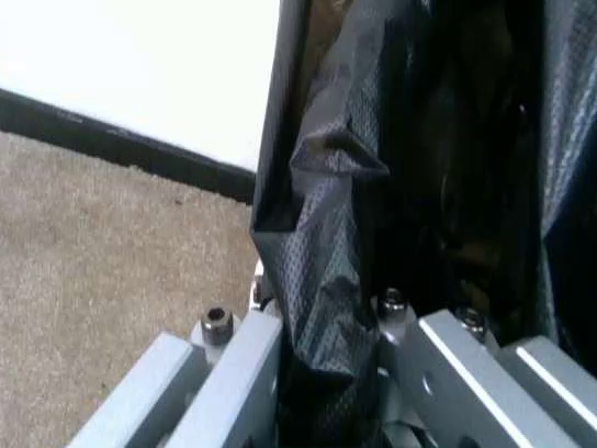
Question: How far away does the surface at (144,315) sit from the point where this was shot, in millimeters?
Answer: 440

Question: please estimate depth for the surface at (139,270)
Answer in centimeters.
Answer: 46.3

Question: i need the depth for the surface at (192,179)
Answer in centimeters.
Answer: 54.4

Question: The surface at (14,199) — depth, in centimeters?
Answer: 44.8

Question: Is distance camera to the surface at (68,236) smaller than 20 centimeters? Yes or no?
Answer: No.

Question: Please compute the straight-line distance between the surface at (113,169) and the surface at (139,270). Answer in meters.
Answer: 0.137

